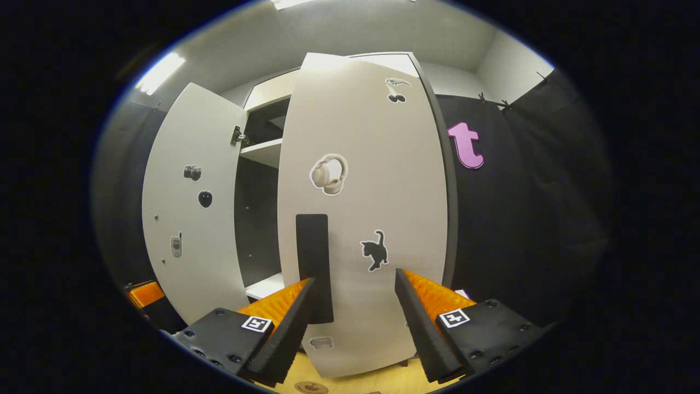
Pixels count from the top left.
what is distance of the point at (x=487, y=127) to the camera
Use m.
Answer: 0.650m
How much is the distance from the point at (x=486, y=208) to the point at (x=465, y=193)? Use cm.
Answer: 14.6cm
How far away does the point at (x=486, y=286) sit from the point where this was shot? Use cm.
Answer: 59.9cm
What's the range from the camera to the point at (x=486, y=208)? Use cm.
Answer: 64.0cm
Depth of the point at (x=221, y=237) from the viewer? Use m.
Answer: 0.334m
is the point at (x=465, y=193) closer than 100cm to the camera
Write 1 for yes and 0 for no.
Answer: 1
